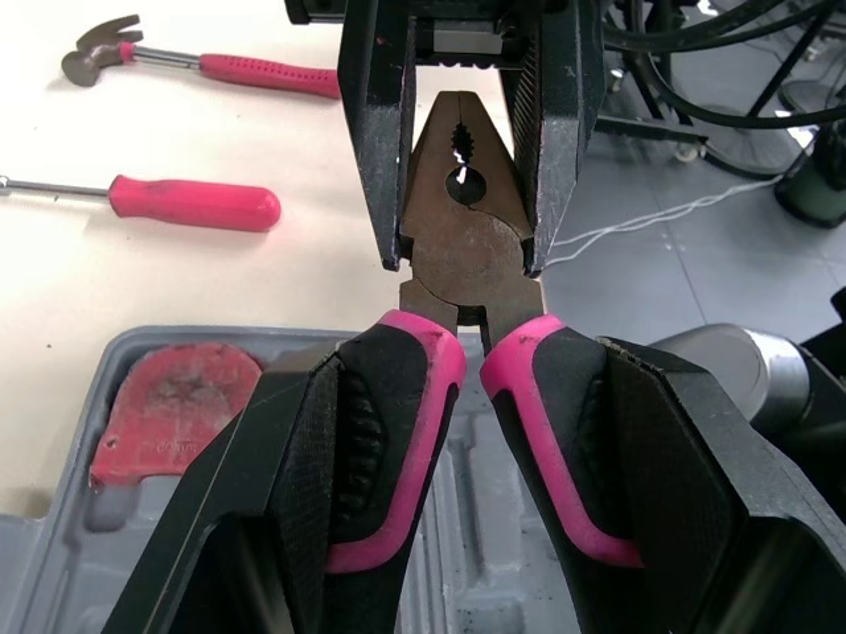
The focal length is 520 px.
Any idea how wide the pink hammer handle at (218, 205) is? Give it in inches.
0.9

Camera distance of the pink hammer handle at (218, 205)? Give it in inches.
10.9

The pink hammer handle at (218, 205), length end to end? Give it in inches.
3.4

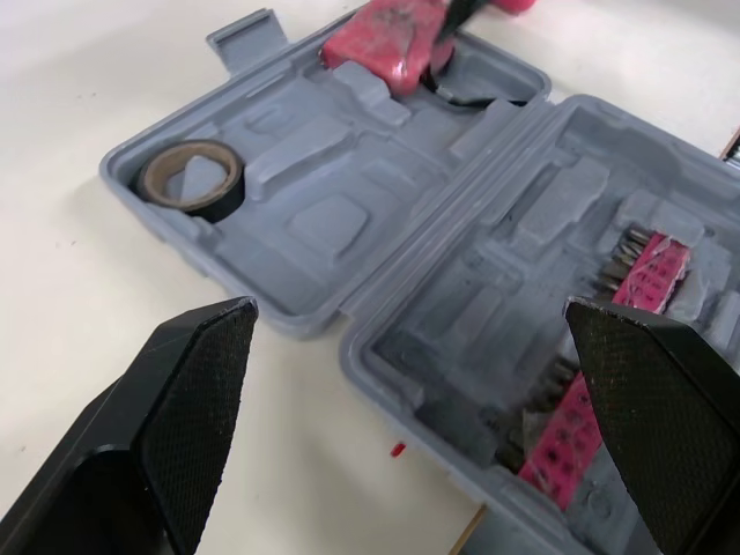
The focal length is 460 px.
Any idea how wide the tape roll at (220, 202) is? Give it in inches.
1.8

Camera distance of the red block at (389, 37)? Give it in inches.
9.8

